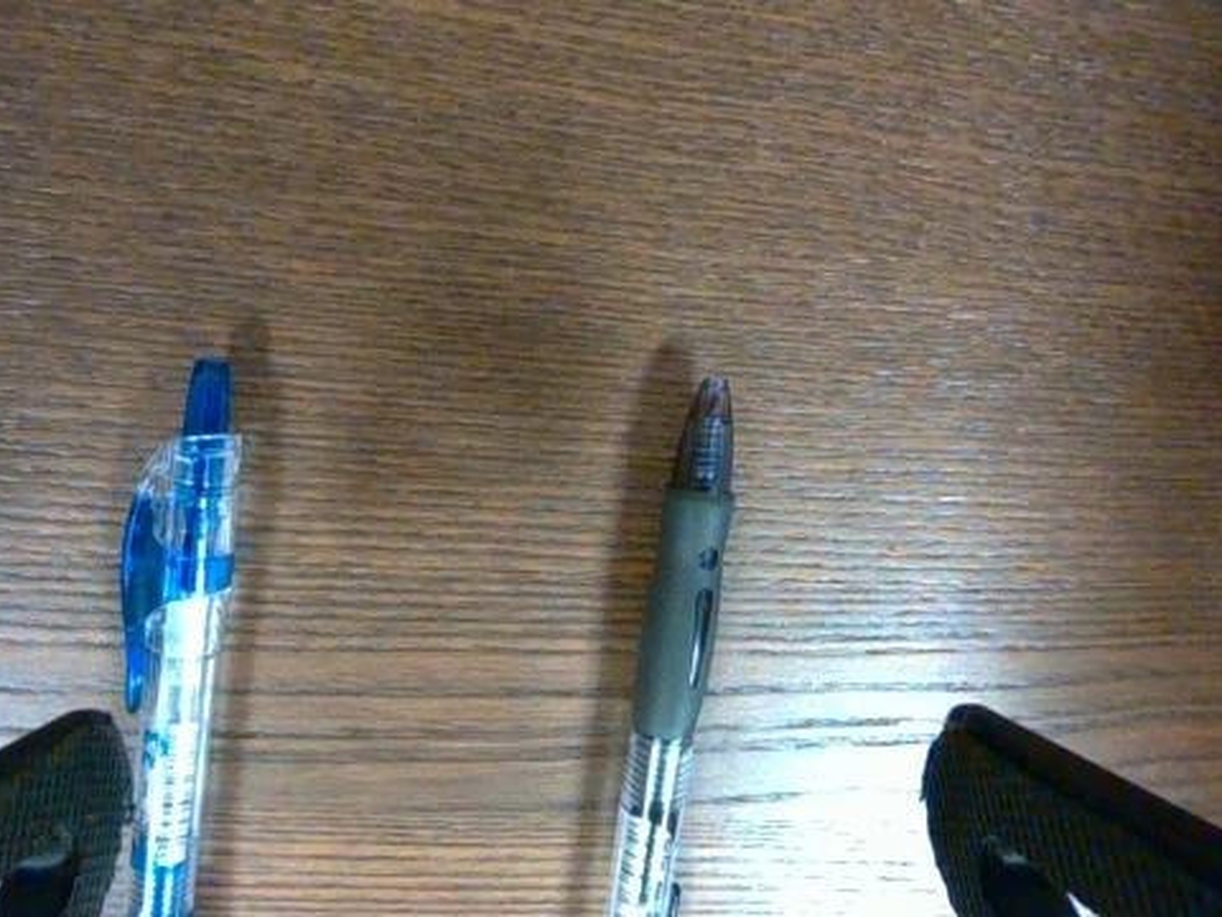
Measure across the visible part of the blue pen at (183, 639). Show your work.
Real span ~ 1.4 cm
Edges: (124, 635), (223, 642)
Apparent span = sqrt((223 - 124)**2 + (642 - 635)**2) = 99 px
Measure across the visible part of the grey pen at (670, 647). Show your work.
Real span ~ 1.1 cm
Edges: (637, 643), (710, 653)
Apparent span = sqrt((710 - 637)**2 + (653 - 643)**2) = 74 px
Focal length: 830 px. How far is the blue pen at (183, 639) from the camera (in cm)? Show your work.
Depth = focal length * real span / apparent span = 830 * 1.4 / 99 = 11.7 cm
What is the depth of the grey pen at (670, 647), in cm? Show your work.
Depth = focal length * real span / apparent span = 830 * 1.1 / 74 = 12.3 cm
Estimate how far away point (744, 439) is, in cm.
13.4
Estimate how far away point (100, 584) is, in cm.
12.6
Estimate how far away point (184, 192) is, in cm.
11.8
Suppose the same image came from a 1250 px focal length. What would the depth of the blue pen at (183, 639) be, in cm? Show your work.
Depth = focal length * real span / apparent span = 1250 * 1.4 / 99 = 17.7 cm
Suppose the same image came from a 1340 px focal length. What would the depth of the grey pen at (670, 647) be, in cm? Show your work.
Depth = focal length * real span / apparent span = 1340 * 1.1 / 74 = 19.9 cm
